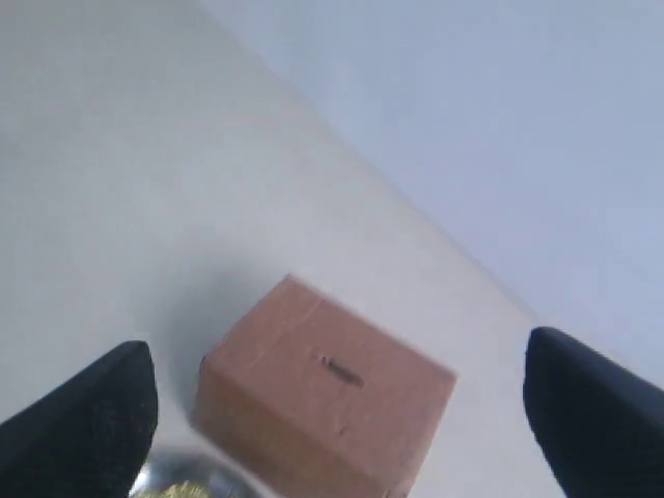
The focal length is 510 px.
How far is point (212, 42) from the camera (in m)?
1.181
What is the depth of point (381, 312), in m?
0.669
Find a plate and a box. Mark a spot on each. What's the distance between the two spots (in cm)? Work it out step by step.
Plate: at (171, 473), depth ~ 46.0 cm
Box: at (311, 416), depth ~ 42.0 cm
Gap across the image ~ 14.2 cm
Depth gap = 46.0 - 42.0 = 4.0 cm
Distance = sqrt(gap across the image**2 + depth gap**2) = sqrt(14.2**2 + 4.0**2) = 14.8 cm
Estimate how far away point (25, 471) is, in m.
0.073
